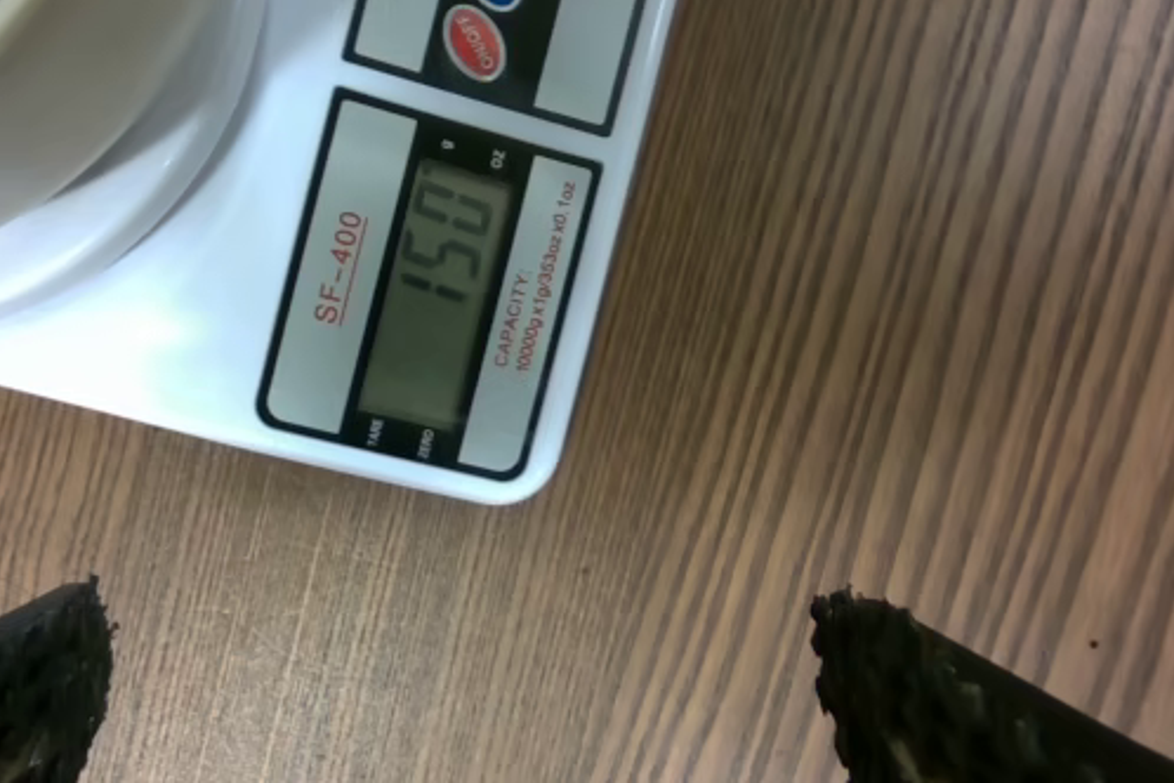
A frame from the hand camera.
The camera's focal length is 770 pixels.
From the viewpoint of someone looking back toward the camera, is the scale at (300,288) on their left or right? right
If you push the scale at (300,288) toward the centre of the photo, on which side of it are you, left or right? left
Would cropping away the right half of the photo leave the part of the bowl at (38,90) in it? yes
